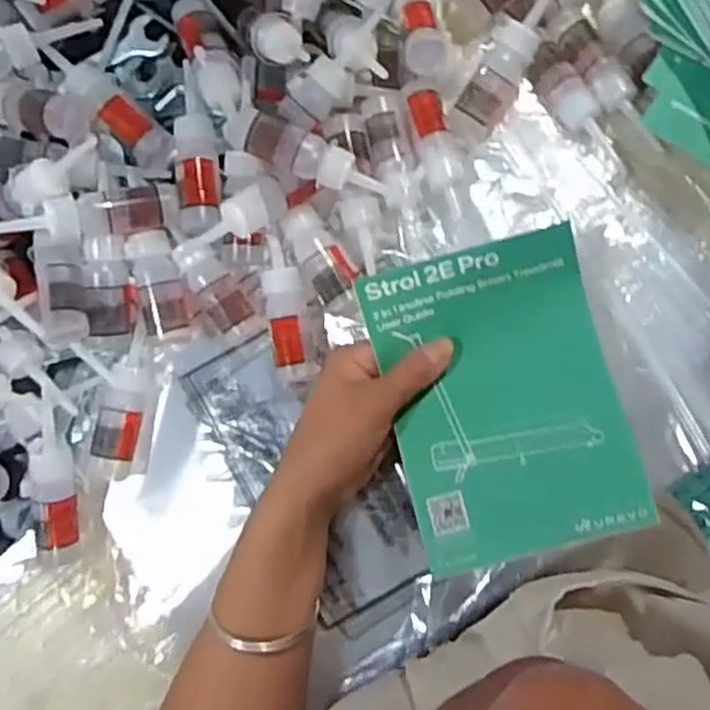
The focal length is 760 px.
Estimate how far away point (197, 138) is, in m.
0.45
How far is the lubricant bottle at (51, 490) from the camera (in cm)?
45.7
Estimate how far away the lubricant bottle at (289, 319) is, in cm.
47.4
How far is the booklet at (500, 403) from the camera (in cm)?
41.8
